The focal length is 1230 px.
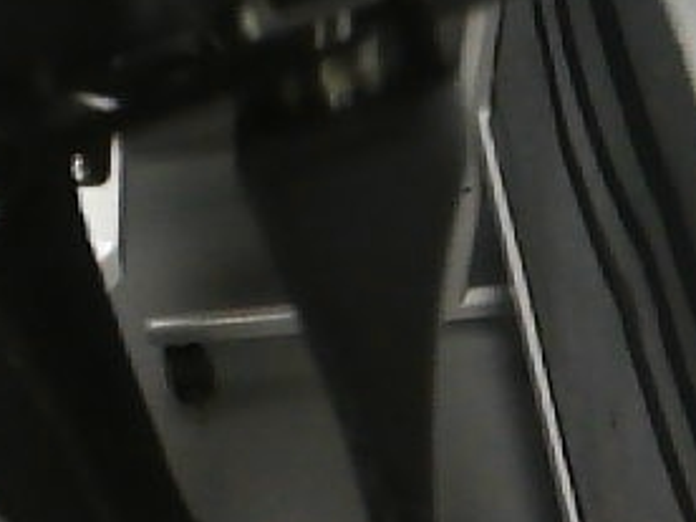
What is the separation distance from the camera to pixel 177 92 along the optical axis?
14.0 cm

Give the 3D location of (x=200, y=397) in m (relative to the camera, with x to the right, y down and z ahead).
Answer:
(-0.150, 0.138, 1.244)

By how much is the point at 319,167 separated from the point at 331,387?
1.07 inches

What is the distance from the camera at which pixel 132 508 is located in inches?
5.17

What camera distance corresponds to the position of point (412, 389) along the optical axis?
0.128 meters

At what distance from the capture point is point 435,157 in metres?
0.118

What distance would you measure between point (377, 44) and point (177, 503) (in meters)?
0.059

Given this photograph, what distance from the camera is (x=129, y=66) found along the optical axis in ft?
0.434

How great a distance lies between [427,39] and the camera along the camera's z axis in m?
0.119

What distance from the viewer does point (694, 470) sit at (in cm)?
49.3

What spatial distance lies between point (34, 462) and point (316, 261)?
36 mm

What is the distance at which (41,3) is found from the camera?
4.62 inches

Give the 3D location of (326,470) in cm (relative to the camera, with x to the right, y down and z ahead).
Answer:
(-2.1, 20.4, 119.8)

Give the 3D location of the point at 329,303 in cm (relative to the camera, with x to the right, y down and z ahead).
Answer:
(-0.2, 0.4, 12.2)

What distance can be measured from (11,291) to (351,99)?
4.0 centimetres

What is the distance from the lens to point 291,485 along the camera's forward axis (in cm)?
119.3
